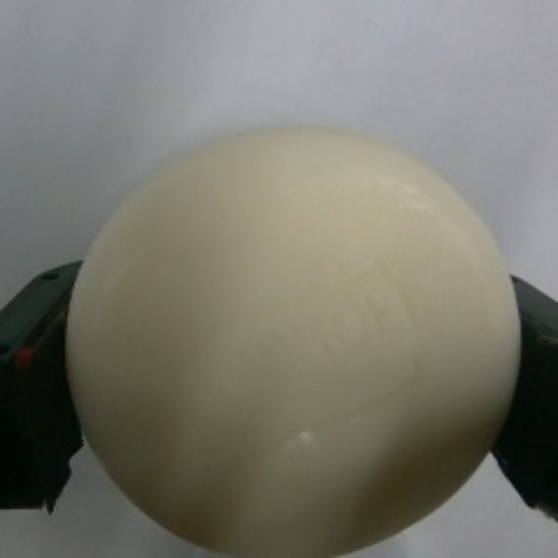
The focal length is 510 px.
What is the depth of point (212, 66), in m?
0.097
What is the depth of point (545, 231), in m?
0.103
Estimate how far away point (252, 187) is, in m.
0.067
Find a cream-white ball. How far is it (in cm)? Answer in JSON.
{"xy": [296, 322], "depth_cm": 6.7}
